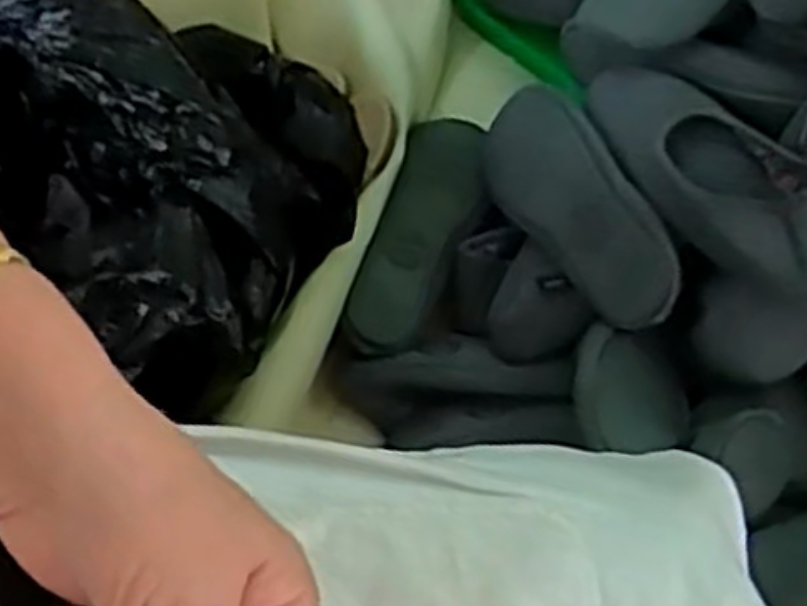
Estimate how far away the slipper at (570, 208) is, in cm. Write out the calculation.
Edge pixels: (503, 106), (661, 324)
Real span across the view ≈ 20.7 cm
Span in pixels = √((661 − 503)² + (324 − 106)²) = 269 px
Focal length ≈ 1100 px
Depth = focal length × real span / span in pixels = 1100 × 20.7 / 269 = 84.6 cm
